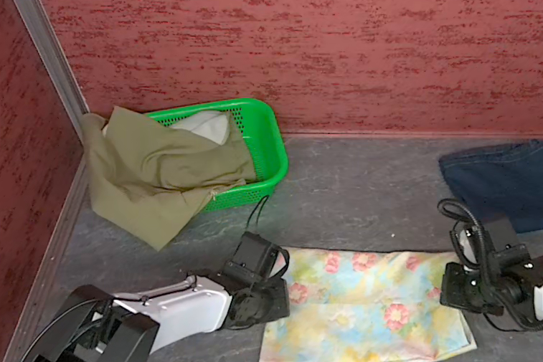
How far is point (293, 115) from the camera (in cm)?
123.7
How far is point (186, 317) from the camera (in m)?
0.589
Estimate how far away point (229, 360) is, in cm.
89.5
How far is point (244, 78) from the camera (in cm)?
114.3
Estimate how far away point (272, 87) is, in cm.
116.2
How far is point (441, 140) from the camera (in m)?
1.244
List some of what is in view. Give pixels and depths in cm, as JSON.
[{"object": "blue denim skirt", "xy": [535, 183], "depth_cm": 111.0}, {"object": "olive green skirt", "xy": [150, 177], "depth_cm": 114.1}]
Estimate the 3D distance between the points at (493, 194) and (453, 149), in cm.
17.0
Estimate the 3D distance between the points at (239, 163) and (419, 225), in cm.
41.8
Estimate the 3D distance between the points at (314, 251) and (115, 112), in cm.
53.6
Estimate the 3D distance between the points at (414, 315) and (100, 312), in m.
0.564
